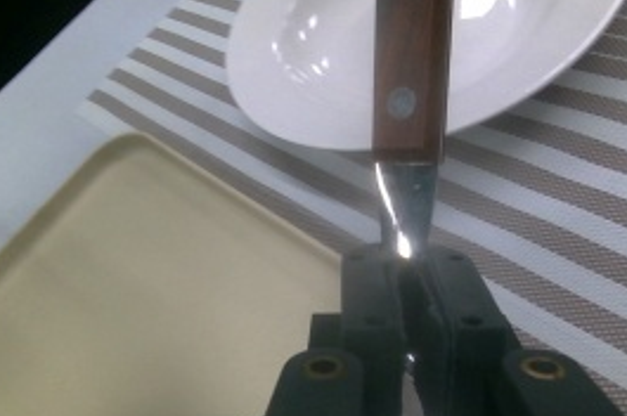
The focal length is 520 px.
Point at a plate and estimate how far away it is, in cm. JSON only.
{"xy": [533, 17], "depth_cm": 24.5}
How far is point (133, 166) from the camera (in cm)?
32.4
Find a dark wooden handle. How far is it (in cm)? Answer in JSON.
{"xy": [422, 27], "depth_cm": 7.6}
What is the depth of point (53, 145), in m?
0.376
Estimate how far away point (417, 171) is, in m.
0.080
